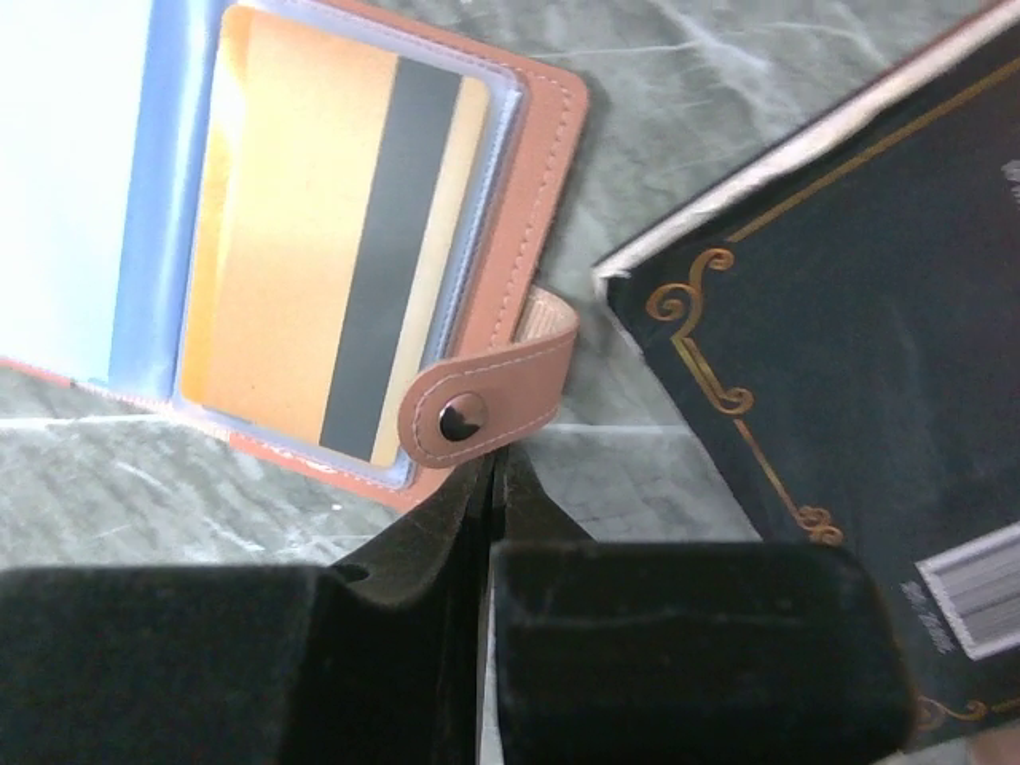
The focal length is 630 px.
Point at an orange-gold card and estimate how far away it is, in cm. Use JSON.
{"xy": [341, 152], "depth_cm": 12.7}
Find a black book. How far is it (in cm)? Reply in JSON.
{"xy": [823, 309], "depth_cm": 11.5}
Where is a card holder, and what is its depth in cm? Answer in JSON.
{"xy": [359, 333], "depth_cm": 13.9}
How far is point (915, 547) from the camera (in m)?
0.132
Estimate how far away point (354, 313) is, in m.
0.138
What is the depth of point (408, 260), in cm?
13.3
